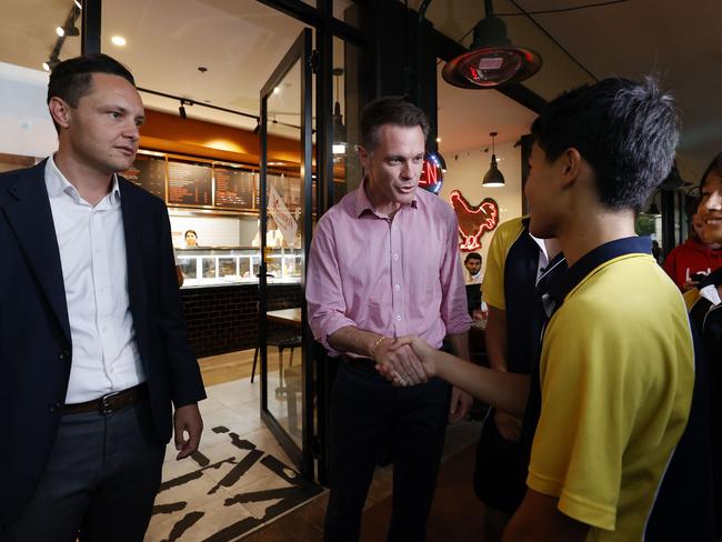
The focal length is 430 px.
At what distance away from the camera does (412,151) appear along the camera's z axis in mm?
1637

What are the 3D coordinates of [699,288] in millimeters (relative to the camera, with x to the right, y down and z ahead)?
(1121, 57, 1422)

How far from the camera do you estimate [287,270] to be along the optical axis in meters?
3.57

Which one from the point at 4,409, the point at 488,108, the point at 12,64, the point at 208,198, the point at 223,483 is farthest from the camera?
the point at 208,198

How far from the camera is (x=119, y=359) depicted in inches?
51.5

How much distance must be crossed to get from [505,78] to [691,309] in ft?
5.21

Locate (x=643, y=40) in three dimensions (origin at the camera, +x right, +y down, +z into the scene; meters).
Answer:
(3.02, -2.46, 4.58)

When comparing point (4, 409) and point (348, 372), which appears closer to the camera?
point (4, 409)

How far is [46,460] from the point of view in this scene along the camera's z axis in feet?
3.67

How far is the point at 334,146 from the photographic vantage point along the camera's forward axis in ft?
8.83

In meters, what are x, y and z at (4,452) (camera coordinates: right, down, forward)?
(-0.91, 0.46, 1.10)

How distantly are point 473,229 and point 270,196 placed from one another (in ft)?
16.2

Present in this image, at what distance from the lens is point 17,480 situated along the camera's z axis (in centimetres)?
109

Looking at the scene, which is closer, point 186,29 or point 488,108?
point 186,29

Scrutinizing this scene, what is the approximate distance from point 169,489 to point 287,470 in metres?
0.73

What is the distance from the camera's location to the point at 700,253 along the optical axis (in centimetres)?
350

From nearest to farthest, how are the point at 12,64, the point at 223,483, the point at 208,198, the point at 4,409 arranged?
the point at 4,409
the point at 12,64
the point at 223,483
the point at 208,198

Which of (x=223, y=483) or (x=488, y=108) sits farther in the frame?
(x=488, y=108)

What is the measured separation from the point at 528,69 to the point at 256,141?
5610 mm

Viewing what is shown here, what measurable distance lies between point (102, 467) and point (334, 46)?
2565 mm

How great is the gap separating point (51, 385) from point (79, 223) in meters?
0.47

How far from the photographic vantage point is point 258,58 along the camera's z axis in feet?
14.1

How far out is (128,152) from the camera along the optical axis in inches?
51.1
